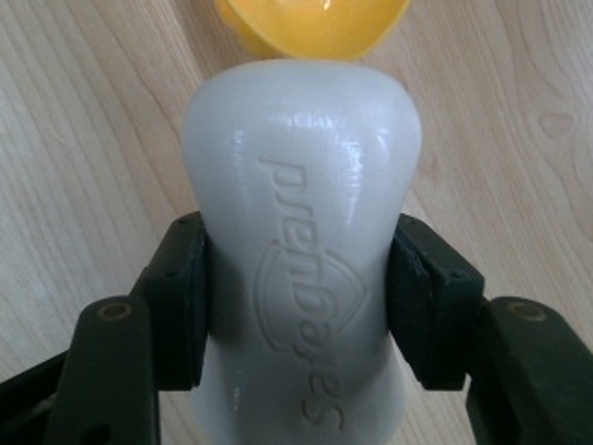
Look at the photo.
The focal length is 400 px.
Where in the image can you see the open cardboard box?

No open cardboard box in view.

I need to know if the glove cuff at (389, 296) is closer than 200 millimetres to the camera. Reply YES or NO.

Not visible.

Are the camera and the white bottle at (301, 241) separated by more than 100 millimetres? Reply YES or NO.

NO.

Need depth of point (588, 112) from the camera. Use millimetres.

Around 187 millimetres.

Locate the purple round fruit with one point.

Purple round fruit not visible.

